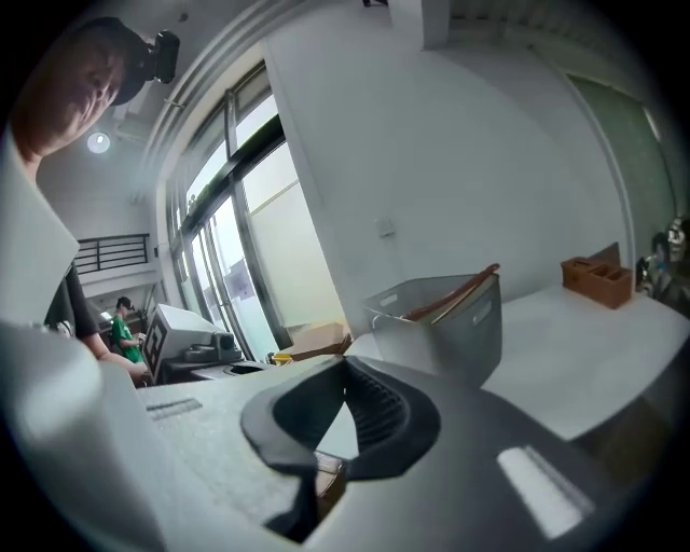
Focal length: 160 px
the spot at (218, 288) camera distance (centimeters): 186.0
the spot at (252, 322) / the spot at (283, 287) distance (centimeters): 73.1
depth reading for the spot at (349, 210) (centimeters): 83.8
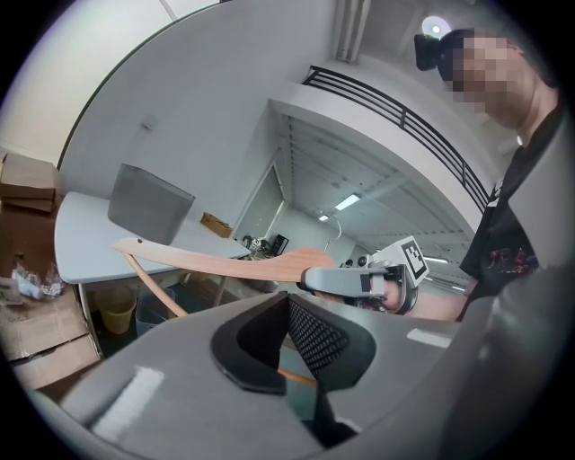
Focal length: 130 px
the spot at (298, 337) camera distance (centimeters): 8.5
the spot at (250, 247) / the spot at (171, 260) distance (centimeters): 391.6
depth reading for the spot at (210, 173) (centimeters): 123.8
